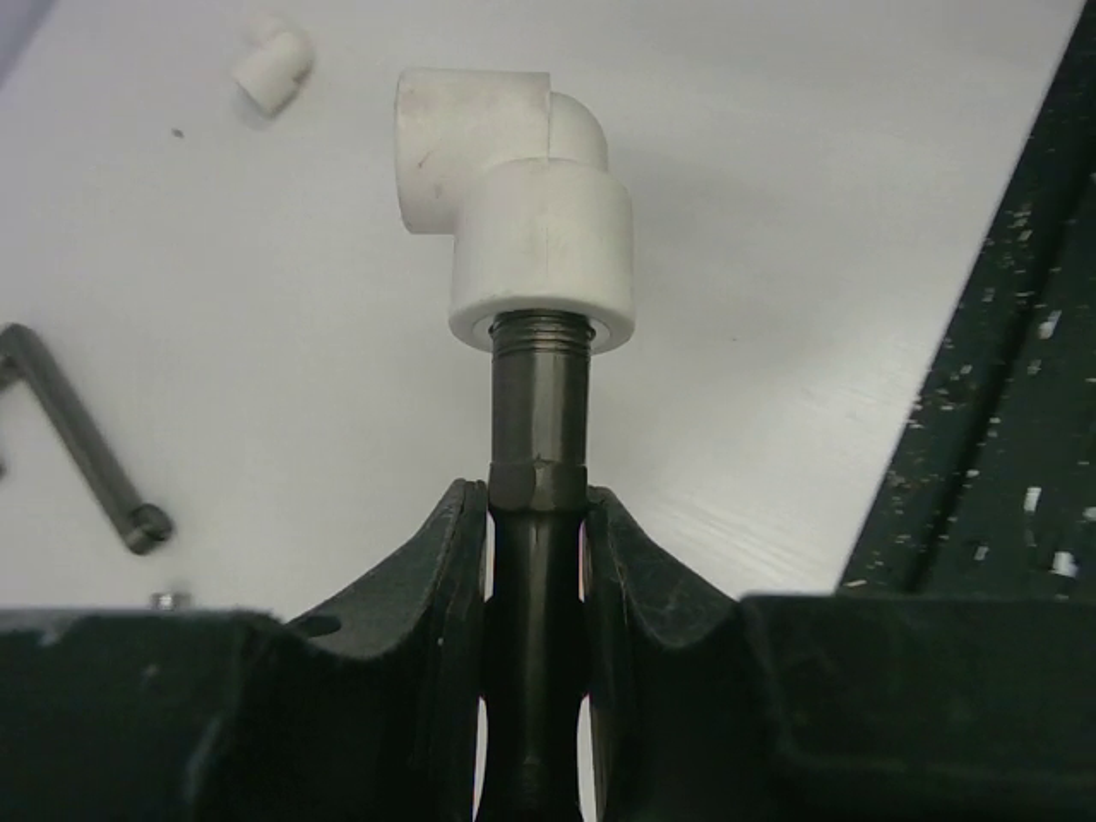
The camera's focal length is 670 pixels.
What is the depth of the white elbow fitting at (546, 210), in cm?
13.4
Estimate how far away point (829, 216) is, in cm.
38.6
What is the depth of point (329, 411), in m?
0.413
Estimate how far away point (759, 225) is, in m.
0.392
